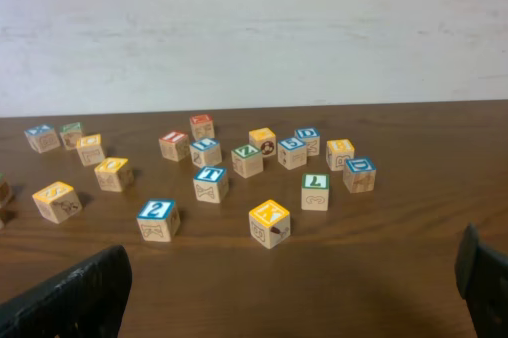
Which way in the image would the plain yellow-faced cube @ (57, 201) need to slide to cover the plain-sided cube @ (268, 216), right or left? right
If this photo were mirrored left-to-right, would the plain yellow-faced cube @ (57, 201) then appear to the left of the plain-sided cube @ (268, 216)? no
